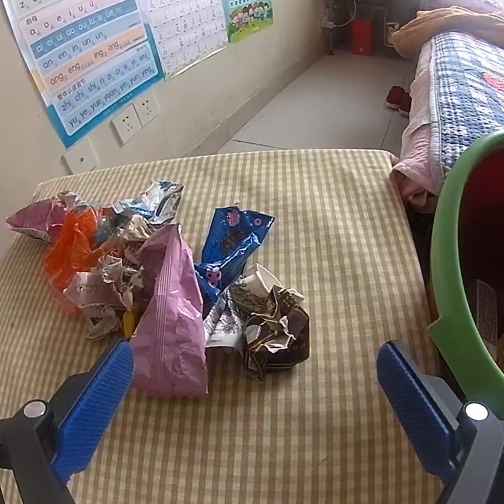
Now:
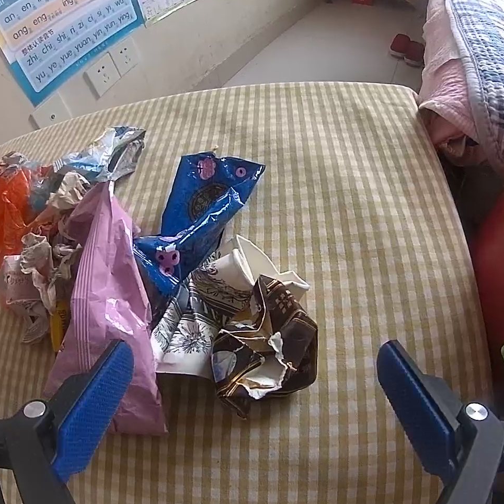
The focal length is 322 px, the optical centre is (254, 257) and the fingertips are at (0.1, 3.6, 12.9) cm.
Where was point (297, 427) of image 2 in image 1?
[297, 390]
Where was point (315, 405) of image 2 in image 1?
[309, 376]
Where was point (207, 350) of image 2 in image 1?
[239, 332]
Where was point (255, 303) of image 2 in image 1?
[271, 303]
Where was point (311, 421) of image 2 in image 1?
[306, 386]
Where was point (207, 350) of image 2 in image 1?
[240, 332]
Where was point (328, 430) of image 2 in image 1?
[318, 392]
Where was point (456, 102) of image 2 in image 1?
[419, 164]
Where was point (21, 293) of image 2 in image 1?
[94, 299]
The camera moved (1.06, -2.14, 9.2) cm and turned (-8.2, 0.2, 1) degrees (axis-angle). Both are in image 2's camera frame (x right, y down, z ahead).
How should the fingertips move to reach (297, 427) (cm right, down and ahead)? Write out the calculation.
Same point in image 1: (297, 390)
Lens distortion: noticeable, but triangulation still works here
Without the rotation = (297, 390) rotated by (8.2, -0.2, -1) degrees = (296, 338)
Parallax in y = 338 − 427 = -89 px
Pixels from centre = 338 − 257 = 81 px
Depth = (focal length × move down − pixels from centre × move ahead) ÷ parallax = (322 × (-2.14) − 81 × 9.2) ÷ (-89) = (-689.08 − 745.2) ÷ (-89) = -1434.28 ÷ (-89) = 16.1 cm
Right of the camera ≈ 2.4 cm
Down from the camera ≈ 9.5 cm
From the fingertips = (right, down, depth) − fingertips = (2.4, 9.5, 16.1) − (0.1, 3.6, 12.9) = (2.3, 5.9, 3.2) cm
Between the fingers? no
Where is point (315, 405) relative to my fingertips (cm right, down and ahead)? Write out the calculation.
Same point in image 1: (309, 376)
Lens distortion: noticeable, but triangulation still works here
Without the rotation = (309, 376) rotated by (8.2, -0.2, -1) degrees = (307, 325)
Parallax in y = 325 − 405 = -80 px
Pixels from centre = 325 − 257 = 68 px
Depth = (focal length × move down − pixels from centre × move ahead) ÷ parallax = (322 × (-2.14) − 68 × 9.2) ÷ (-80) = (-689.08 − 625.6) ÷ (-80) = -1314.68 ÷ (-80) = 16.4 cm
Right of the camera ≈ 3.4 cm
Down from the camera ≈ 8.2 cm
From the fingertips = (right, down, depth) − fingertips = (3.4, 8.2, 16.4) − (0.1, 3.6, 12.9) = (3.3, 4.6, 3.5) cm
Between the fingers? no
